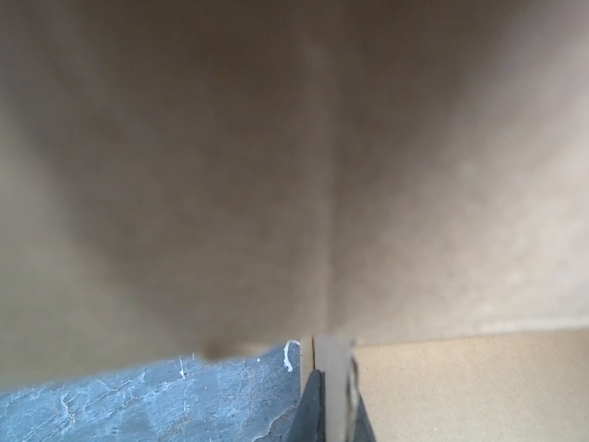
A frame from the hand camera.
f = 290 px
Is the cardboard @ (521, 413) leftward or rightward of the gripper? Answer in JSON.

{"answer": "right"}

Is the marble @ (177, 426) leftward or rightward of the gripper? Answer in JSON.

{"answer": "left"}

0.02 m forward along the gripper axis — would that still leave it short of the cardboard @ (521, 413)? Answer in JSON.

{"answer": true}

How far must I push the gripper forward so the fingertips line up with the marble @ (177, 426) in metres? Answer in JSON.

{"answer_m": 0.055}

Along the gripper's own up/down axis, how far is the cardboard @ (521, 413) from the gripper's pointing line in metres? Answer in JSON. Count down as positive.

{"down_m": 0.067}

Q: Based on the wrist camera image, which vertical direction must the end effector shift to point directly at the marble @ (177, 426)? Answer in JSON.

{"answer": "down"}

